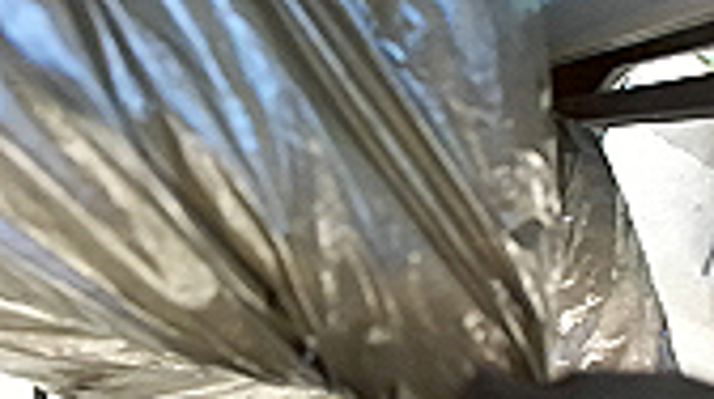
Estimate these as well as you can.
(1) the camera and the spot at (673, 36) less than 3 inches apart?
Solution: No.
